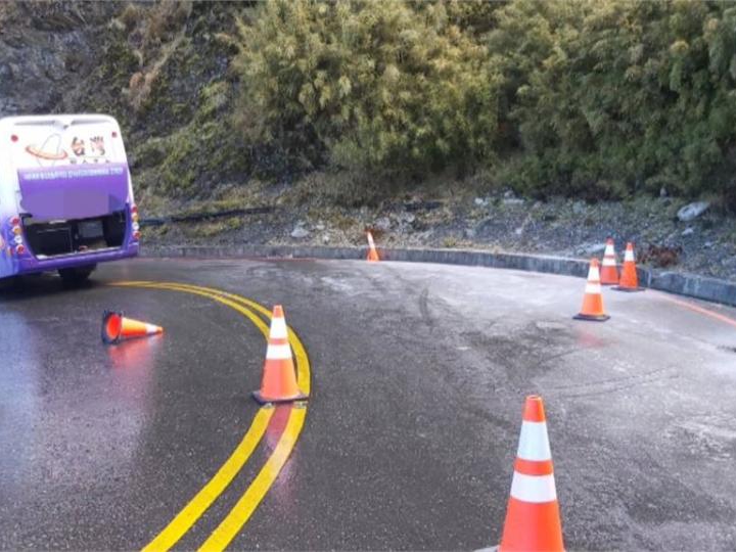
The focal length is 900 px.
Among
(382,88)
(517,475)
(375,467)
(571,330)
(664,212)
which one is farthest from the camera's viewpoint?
(382,88)

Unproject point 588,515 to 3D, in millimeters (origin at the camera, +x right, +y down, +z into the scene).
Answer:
(1211, 1319, 4987)

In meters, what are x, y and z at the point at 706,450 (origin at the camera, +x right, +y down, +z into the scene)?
(2.27, 1.17, 6.11)

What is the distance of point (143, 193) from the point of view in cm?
2891

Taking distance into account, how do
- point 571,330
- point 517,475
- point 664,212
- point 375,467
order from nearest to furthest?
point 517,475, point 375,467, point 571,330, point 664,212

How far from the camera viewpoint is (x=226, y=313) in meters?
12.4

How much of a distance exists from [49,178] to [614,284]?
9559 mm

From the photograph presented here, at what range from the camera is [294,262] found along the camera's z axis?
19695 millimetres

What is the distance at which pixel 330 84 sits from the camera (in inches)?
898

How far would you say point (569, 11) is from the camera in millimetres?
19796

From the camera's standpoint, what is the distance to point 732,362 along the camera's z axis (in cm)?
868

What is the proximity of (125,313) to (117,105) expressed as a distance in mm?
23114

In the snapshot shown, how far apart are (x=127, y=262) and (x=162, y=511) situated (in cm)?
1782

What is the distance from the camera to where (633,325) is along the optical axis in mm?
10557

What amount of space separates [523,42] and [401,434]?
16.0 metres

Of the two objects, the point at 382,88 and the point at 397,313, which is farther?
the point at 382,88

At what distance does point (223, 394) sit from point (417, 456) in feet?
7.99

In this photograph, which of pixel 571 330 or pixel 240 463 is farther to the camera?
pixel 571 330

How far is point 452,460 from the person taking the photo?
5.88 metres

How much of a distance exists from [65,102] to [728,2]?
89.5ft

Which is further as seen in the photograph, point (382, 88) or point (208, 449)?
point (382, 88)

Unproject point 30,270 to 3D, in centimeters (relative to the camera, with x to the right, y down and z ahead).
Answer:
(-584, -10, 1537)

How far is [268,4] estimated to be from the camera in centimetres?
2437
